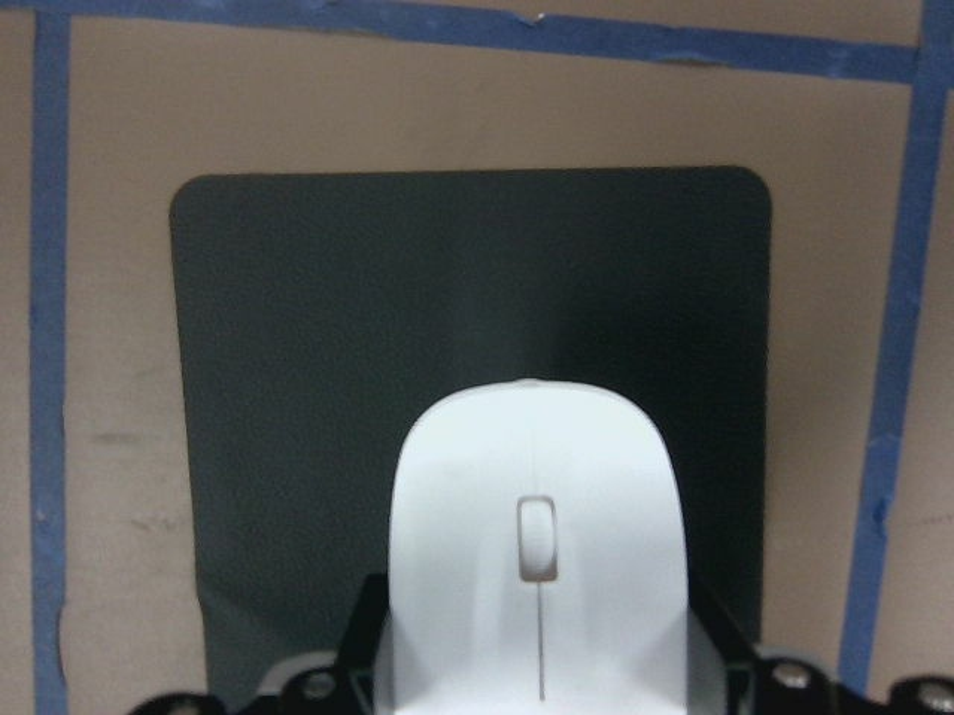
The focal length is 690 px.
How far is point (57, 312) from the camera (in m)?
0.19
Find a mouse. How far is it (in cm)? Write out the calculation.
Location: (538, 587)
Opposite edges: (389, 547), (684, 547)
Span in the image = 684 - 389 = 295 px
Actual span: about 5.9 cm
Depth = focal length * actual span / span in the image = 690 * 5.9 / 295 = 13.8 cm
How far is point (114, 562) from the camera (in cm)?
19.9
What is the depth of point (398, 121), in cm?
18.5
